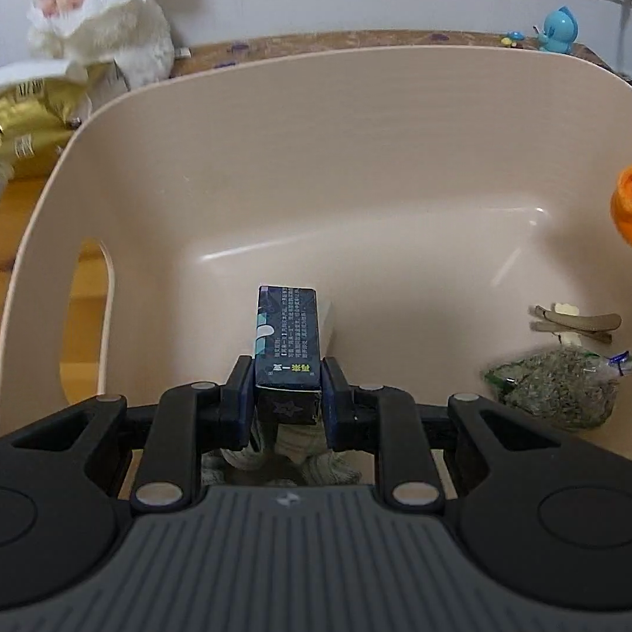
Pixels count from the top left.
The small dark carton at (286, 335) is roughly 0.8 inches across.
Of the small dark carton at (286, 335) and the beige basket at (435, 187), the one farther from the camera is the beige basket.
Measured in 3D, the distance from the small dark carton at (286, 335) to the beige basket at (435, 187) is 6.5 inches.
